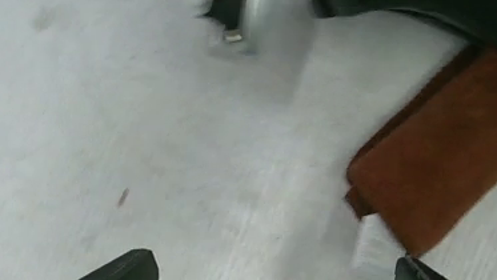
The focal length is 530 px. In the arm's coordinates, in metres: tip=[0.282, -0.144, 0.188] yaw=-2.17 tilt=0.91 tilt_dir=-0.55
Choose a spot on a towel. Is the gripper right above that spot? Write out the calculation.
Towel: at (488, 119)
Where the gripper would land: (305, 240)
Error right in the picture ~ 0.098 m
Error up in the picture ~ 0.066 m
Picture right, in the arm's axes = (cos(yaw), sin(yaw)) = (cos(-2.17), sin(-2.17)) = (-0.564, -0.826)
Picture up, in the arm's axes = (-sin(yaw), cos(yaw)) = (0.826, -0.564)
Move = error right * picture right + error up * picture up = 0.098 * (-0.564, -0.826) + 0.066 * (0.826, -0.564) = (-0.001, -0.118) m
Target = tip + move = (0.282, -0.144) + (-0.001, -0.118) = (0.281, -0.262) m
Distance to move = sqrt((-0.001)**2 + (-0.118)**2) = 0.118 m
Lined up (within 0.02 m)? 0.118 >= 0.02, so no
